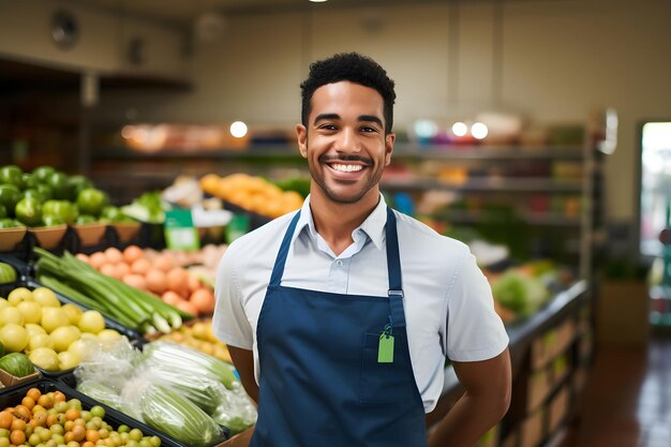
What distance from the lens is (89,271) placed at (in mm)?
3051

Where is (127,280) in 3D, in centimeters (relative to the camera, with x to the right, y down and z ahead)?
(-87, 24, 322)

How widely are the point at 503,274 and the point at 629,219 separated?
17.5 feet

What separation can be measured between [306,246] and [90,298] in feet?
4.81

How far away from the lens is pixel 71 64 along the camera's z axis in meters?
9.87

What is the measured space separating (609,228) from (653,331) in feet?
4.52

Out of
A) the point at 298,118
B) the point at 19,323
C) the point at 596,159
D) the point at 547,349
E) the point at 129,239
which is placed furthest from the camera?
the point at 298,118

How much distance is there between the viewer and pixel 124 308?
2.89 m

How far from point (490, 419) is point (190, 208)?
3030 millimetres

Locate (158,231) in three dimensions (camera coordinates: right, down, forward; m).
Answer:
(-0.88, 0.04, 3.84)

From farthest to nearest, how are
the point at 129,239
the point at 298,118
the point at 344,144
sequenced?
the point at 298,118, the point at 129,239, the point at 344,144

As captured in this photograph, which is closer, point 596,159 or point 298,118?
point 596,159

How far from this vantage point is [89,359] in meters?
2.40

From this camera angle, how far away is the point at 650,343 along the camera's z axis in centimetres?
921

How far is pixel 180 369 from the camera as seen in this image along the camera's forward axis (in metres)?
2.46

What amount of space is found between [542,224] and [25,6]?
6.73 meters

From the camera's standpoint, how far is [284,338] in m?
1.73

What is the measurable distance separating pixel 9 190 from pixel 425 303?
2.15 meters

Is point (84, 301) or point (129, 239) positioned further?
point (129, 239)

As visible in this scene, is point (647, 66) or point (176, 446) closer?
point (176, 446)

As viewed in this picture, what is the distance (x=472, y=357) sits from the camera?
1.77 meters

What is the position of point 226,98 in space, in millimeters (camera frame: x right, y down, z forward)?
(-1640, -1891, 11641)

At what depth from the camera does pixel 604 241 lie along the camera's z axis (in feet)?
31.8
